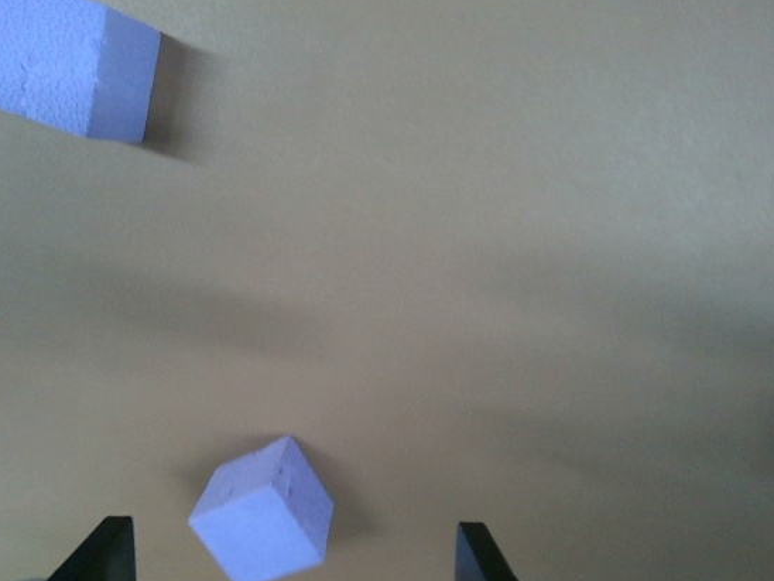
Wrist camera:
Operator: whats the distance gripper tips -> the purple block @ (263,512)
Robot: The fingertips are 6.2in from the purple block @ (263,512).
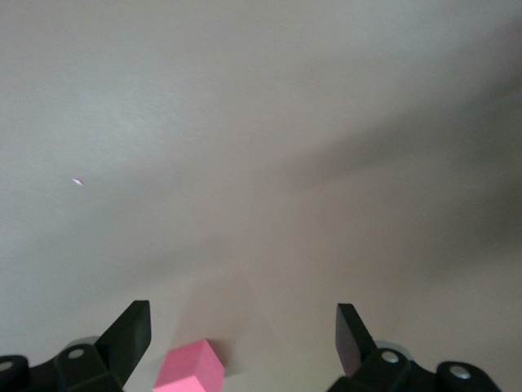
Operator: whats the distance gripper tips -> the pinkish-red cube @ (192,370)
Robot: The fingertips are 10.3in from the pinkish-red cube @ (192,370).
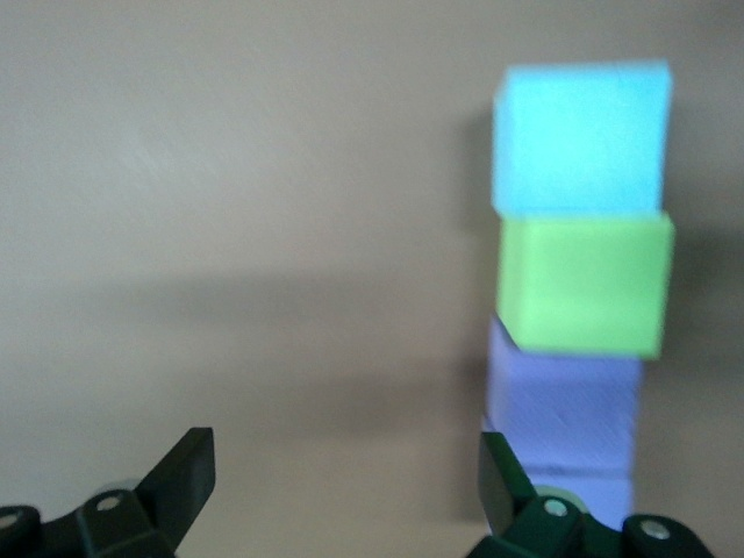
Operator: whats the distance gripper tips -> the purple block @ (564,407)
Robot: The fingertips are 4.2in from the purple block @ (564,407).
